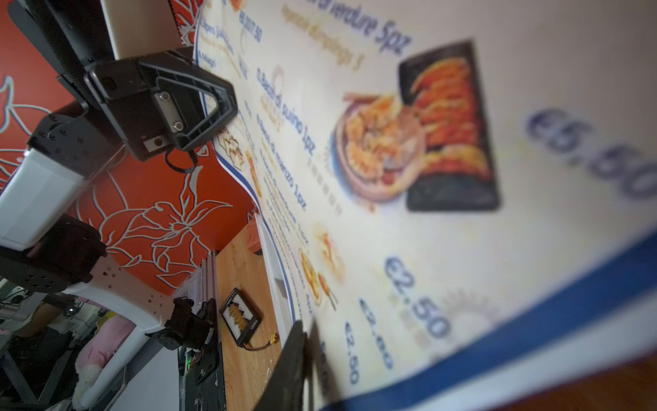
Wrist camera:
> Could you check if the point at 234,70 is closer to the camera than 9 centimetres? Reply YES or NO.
NO
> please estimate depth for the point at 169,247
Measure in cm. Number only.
79.8
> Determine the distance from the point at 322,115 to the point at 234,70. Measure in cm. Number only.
10.6
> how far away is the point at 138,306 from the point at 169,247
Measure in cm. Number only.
38.2
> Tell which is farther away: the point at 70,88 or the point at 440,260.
point at 70,88
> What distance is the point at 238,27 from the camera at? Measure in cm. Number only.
11.2
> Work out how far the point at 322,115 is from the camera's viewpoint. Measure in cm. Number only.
6.5
